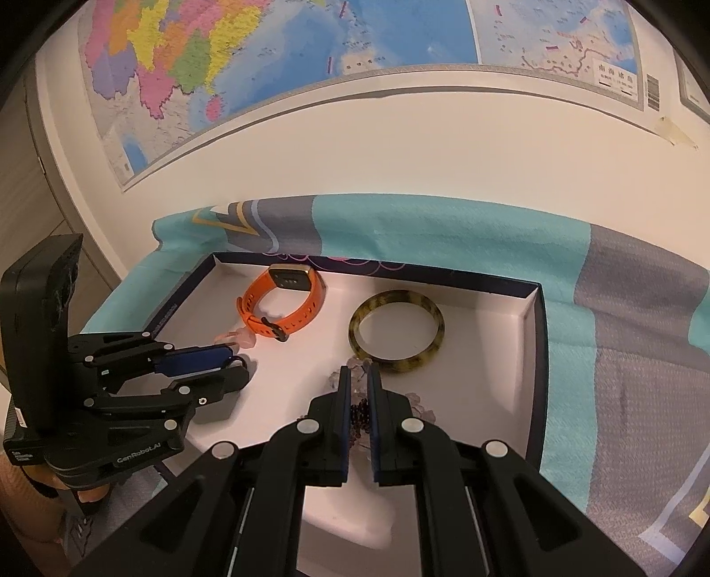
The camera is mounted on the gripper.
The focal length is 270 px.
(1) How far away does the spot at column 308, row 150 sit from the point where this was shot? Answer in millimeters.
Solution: 230 millimeters
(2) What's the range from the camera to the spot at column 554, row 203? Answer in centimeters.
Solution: 16.2 centimeters
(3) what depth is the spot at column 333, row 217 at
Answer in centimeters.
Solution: 25.0 centimeters
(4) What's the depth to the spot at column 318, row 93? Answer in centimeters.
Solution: 18.0 centimeters
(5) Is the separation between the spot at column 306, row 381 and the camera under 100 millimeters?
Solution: No
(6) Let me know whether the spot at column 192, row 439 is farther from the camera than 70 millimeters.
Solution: Yes
